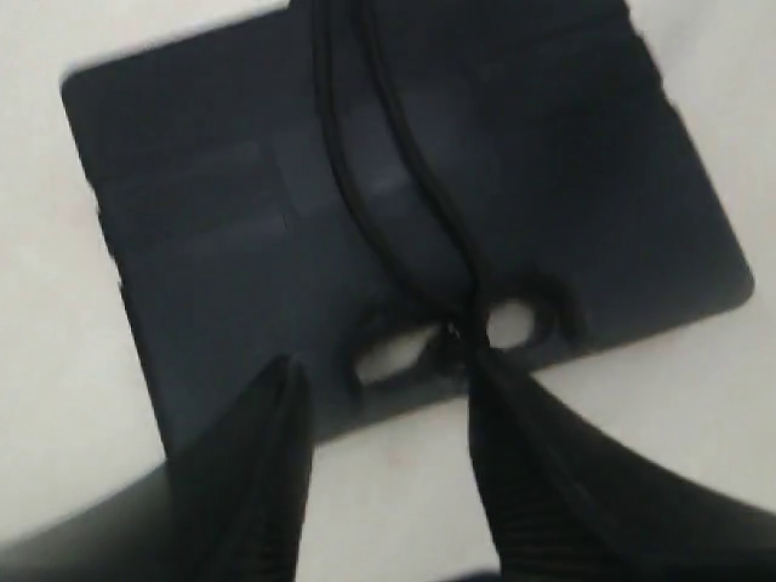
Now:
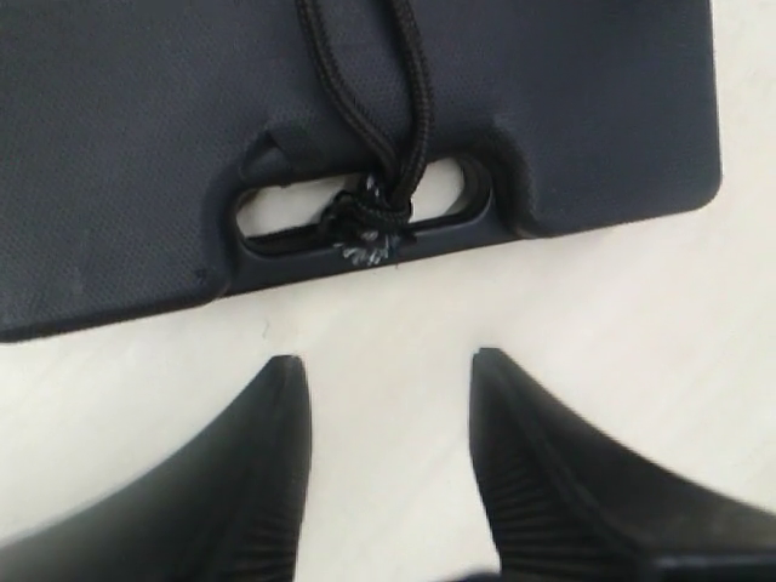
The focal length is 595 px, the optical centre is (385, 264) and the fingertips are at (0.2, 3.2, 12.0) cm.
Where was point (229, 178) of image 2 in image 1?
[346, 335]
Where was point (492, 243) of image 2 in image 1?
[564, 359]
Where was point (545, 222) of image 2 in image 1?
[600, 334]
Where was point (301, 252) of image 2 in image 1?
[407, 385]
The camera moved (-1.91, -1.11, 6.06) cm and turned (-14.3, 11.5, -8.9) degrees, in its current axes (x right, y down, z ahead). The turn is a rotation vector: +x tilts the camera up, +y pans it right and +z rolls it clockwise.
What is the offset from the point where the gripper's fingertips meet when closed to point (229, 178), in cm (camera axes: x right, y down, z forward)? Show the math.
Match in image 1: (346, 335)
Lens distortion: small
Without the rotation = (346, 335) rotated by (14.3, -11.5, 8.9) degrees = (223, 169)
Shift in y = 169 - 178 = -9 px, too small to triangulate
Depth: about 19.8 cm
Right of the camera = (x - centre x) * depth / focal length = (229 - 385) * 19.8 / 595 = -5.2 cm
Down from the camera = (y - centre y) * depth / focal length = (178 - 264) * 19.8 / 595 = -2.9 cm
From the fingertips = (right, down, depth) - fingertips = (-5.2, -2.9, 19.8) - (0.2, 3.2, 12.0) = (-5.4, -6.1, 7.8) cm
Between the fingers? no
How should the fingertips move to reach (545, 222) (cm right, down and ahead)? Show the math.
Match in image 1: (600, 334)
Lens distortion: small
Without the rotation = (600, 334) rotated by (14.3, -11.5, 8.9) degrees = (471, 207)
Shift in x = 471 - 545 = -74 px
Pixels from centre = 471 - 385 = 86 px
Depth = (focal length * move right - pixels from centre * move ahead) / shift = (595 * (-1.91) - 86 * 6.06) / (-74) = (-1136.45 - 521.16) / (-74) = -1657.61 / (-74) = 22.4 cm
Right of the camera = (x - centre x) * depth / focal length = (545 - 385) * 22.4 / 595 = 6.0 cm
Down from the camera = (y - centre y) * depth / focal length = (222 - 264) * 22.4 / 595 = -1.6 cm
From the fingertips = (right, down, depth) - fingertips = (6.0, -1.6, 22.4) - (0.2, 3.2, 12.0) = (5.8, -4.8, 10.4) cm
Between the fingers? no
